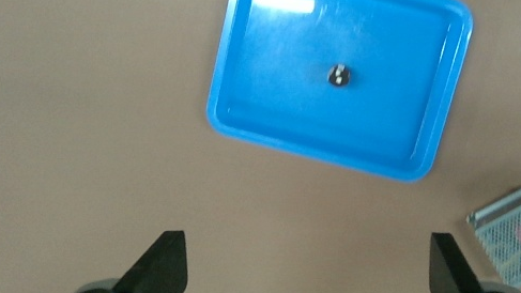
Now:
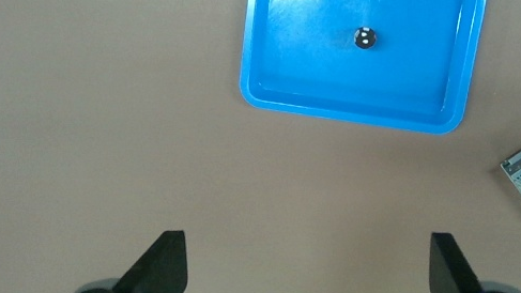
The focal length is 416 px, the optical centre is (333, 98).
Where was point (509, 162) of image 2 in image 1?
[476, 215]
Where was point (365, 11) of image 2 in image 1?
[343, 48]
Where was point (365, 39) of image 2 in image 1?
[339, 77]
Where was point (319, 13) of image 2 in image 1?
[296, 45]
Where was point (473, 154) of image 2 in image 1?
[439, 204]
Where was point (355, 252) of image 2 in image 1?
out of view
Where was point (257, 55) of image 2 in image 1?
[228, 80]
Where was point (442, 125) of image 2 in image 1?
[410, 173]
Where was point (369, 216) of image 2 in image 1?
[327, 257]
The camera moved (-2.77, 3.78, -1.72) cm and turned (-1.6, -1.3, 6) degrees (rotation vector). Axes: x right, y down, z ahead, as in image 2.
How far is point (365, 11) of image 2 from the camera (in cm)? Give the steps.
Match in image 1: (343, 48)
Lens distortion: small
Without the rotation = (343, 48) rotated by (1.6, 1.3, -6) degrees = (347, 35)
Disparity in y = 35 − 11 = 24 px
Pixels from centre = 35 − 98 = -63 px
Depth = (focal length × move down − pixels from centre × move ahead) / disparity = (416 × 3.78 − (-63) × (-1.72)) / 24 = (1572.48 − 108.36) / 24 = 1464.12 / 24 = 61.0 cm
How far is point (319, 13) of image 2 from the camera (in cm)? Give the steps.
Match in image 1: (296, 45)
Lens distortion: small
Without the rotation = (296, 45) rotated by (1.6, 1.3, -6) degrees = (299, 37)
Disparity in y = 37 − 13 = 24 px
Pixels from centre = 37 − 98 = -61 px
Depth = (focal length × move down − pixels from centre × move ahead) / disparity = (416 × 3.78 − (-61) × (-1.72)) / 24 = (1572.48 − 104.92) / 24 = 1467.56 / 24 = 61.1 cm
